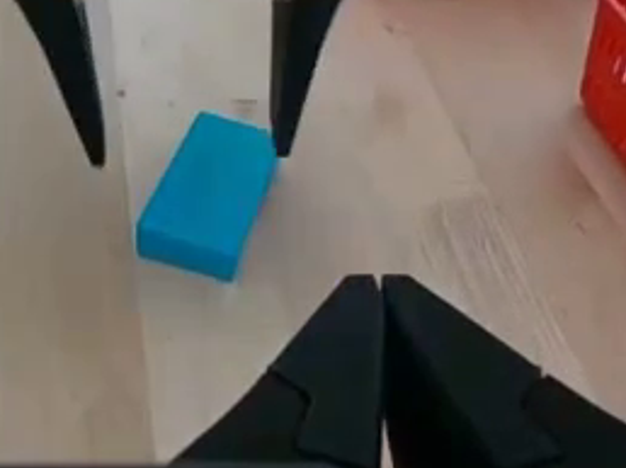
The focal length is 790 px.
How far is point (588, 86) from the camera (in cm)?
35.3
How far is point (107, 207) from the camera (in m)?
0.279
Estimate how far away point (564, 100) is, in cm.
36.4
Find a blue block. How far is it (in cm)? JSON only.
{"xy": [207, 200], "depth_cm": 26.8}
